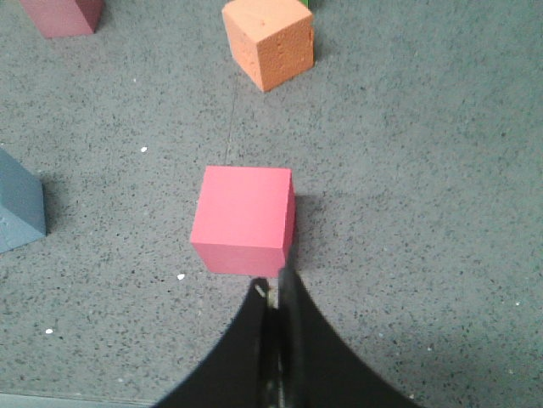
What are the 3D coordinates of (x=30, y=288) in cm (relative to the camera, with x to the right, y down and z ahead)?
(-19.0, 7.5, 33.5)

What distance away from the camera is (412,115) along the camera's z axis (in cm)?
38.0

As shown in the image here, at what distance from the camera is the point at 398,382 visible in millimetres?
273

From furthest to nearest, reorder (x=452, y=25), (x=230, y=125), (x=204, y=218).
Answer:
(x=452, y=25)
(x=230, y=125)
(x=204, y=218)

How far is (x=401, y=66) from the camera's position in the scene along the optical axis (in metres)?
0.41

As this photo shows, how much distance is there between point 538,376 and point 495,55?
28.8cm

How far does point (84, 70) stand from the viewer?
0.46m

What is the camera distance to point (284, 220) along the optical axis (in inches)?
10.79

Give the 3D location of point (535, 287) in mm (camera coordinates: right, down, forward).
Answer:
(186, 65, 294)

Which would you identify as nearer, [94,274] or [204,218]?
[204,218]

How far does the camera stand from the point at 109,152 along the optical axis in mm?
396

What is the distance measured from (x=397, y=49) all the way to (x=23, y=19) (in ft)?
1.45

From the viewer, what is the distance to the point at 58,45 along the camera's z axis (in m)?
0.48

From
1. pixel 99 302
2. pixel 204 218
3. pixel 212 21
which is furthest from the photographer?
pixel 212 21

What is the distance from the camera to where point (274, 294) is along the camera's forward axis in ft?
0.33

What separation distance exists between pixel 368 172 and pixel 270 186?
10.8 centimetres

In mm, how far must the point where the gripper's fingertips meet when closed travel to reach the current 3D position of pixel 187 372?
205

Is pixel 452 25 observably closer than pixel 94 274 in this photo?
No

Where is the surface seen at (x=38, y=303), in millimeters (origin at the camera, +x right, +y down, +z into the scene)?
(-179, 85, 328)

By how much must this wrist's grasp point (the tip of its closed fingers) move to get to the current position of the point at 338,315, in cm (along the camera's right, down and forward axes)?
(4.6, 5.4, 18.2)

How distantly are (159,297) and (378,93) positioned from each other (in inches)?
10.51

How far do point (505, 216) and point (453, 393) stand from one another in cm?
13.8

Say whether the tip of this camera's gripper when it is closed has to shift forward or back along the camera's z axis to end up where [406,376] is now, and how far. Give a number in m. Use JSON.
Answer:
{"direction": "forward", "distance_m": 0.158}

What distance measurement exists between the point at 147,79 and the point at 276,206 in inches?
9.59

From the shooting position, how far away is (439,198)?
336 mm

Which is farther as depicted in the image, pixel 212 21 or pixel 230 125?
pixel 212 21

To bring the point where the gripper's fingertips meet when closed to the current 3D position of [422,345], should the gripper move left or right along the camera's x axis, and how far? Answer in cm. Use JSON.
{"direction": "right", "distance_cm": 10.0}
